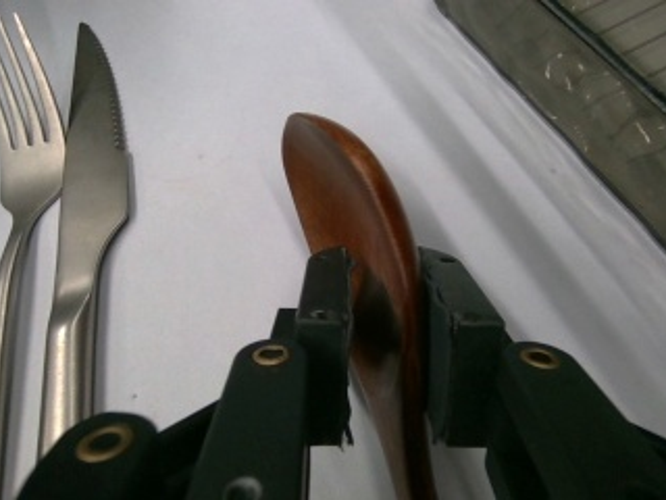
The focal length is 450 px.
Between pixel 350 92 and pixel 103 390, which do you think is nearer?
pixel 103 390

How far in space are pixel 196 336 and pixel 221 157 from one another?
56 mm

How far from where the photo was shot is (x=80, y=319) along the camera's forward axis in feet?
0.399

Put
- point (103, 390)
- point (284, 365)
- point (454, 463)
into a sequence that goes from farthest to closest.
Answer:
point (103, 390) → point (454, 463) → point (284, 365)

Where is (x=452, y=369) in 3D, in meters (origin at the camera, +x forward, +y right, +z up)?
(0.065, 0.017, -0.017)

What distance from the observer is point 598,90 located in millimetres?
103

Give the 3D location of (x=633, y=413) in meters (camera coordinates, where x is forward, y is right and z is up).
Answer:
(0.094, 0.063, -0.034)

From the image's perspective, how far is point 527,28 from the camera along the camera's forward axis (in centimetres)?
11.5

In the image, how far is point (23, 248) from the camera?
0.451ft

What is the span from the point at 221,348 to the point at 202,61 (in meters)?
0.104

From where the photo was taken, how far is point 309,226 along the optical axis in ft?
0.339

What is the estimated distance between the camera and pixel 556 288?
10.9 centimetres

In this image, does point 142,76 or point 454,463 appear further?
point 142,76

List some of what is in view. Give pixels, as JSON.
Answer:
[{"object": "brown wooden spoon", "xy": [342, 198]}]

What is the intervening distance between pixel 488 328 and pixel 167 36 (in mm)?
163

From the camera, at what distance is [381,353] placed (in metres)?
0.079

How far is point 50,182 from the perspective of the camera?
14.6 centimetres
